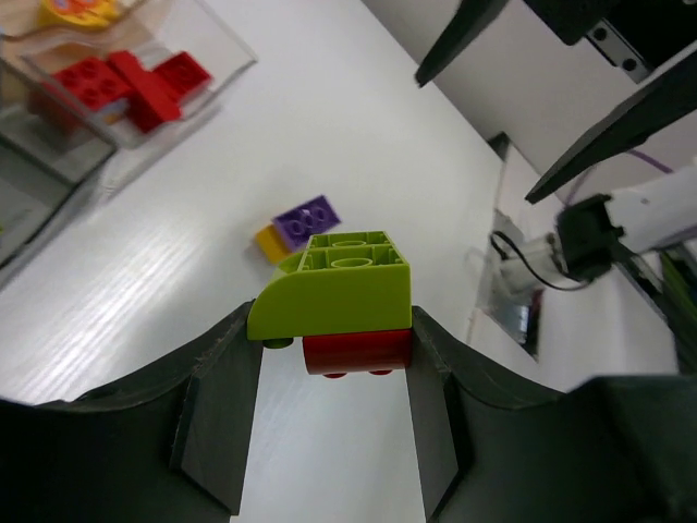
### What depth does the camera see the spot at pixel x=358, y=67 at in centimetres? Just the number.
57.9

### Please report the distance between the lens and the spot at pixel x=155, y=87. Answer in centimetres. Just the number.
32.7

### How far away from the viewer does the spot at pixel x=663, y=100 sit in centimetres? Just the number.
15.7

### In this picture, how far from the camera is the spot at pixel x=222, y=324 in centimetres? Just the number.
12.6

